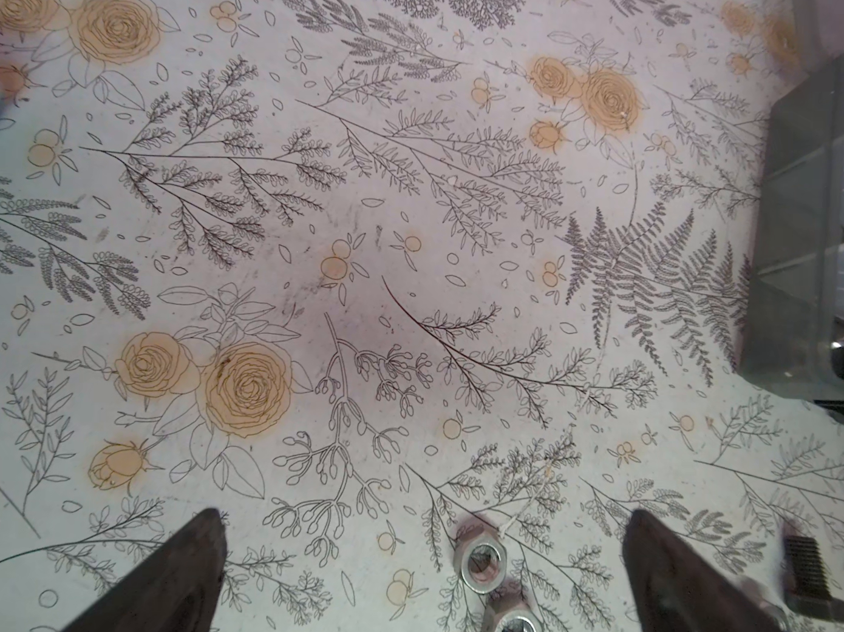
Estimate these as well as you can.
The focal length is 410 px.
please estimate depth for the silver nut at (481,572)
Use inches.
7.4

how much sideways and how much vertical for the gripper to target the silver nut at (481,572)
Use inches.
1.1 to the right, 4.0 down

